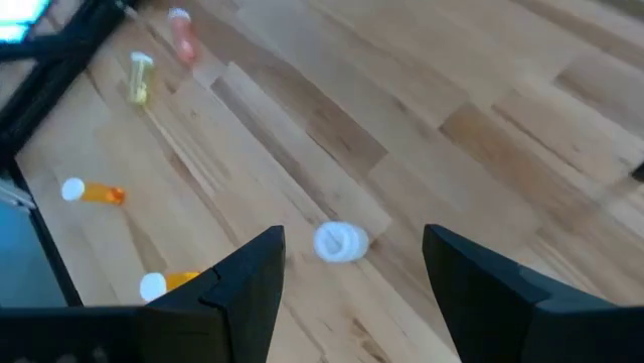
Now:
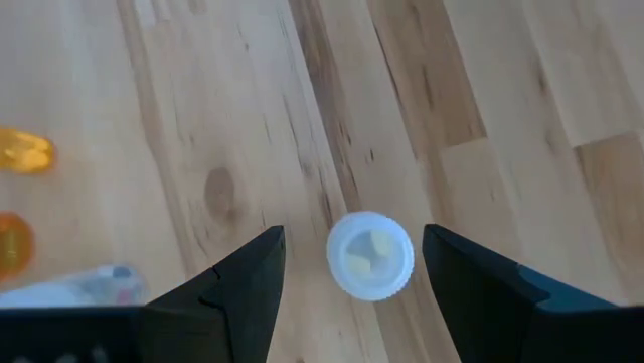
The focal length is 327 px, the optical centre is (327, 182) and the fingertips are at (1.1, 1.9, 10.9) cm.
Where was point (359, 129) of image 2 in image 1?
[324, 186]
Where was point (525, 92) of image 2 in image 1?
[396, 117]
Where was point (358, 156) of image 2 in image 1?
[331, 200]
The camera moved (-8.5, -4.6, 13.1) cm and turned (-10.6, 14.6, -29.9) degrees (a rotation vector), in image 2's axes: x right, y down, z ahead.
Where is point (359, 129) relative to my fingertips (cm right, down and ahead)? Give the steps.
Match in image 1: (324, 186)
Lens distortion: small
With the camera's turn undone = (324, 186) rotated by (10.6, -14.6, 29.9) degrees = (256, 102)
Shift in x = 256 - 359 = -103 px
Pixels from centre = 256 - 327 = -71 px
Depth = (focal length × move right - pixels from centre × move ahead) / shift = (327 × (-8.5) - (-71) × 13.1) / (-103) = (-2779.5 - (-930.1)) / (-103) = -1849.4 / (-103) = 18.0 cm
Right of the camera = (x - centre x) × depth / focal length = (359 - 327) × 18.0 / 327 = 1.8 cm
Down from the camera = (y - centre y) × depth / focal length = (129 - 182) × 18.0 / 327 = -2.9 cm
Offset = (right, down, depth) - fingertips = (1.8, -2.9, 18.0) - (1.1, 1.9, 10.9) = (0.7, -4.8, 7.1) cm
Is that point where the fingertips would close? no
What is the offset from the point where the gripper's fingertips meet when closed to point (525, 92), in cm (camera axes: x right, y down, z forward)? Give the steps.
Match in image 1: (396, 117)
Lens distortion: small
With the camera's turn undone = (396, 117) rotated by (10.6, -14.6, 29.9) degrees = (355, 80)
Shift in x = 355 - 525 = -170 px
Pixels from centre = 355 - 327 = 28 px
Depth = (focal length × move right - pixels from centre × move ahead) / shift = (327 × (-8.5) - 28 × 13.1) / (-170) = (-2779.5 - 366.8) / (-170) = -3146.3 / (-170) = 18.5 cm
Right of the camera = (x - centre x) × depth / focal length = (525 - 327) × 18.5 / 327 = 11.2 cm
Down from the camera = (y - centre y) × depth / focal length = (92 - 182) × 18.5 / 327 = -5.1 cm
Offset = (right, down, depth) - fingertips = (11.2, -5.1, 18.5) - (1.1, 1.9, 10.9) = (10.1, -7.0, 7.6) cm
Is that point where the fingertips would close? no
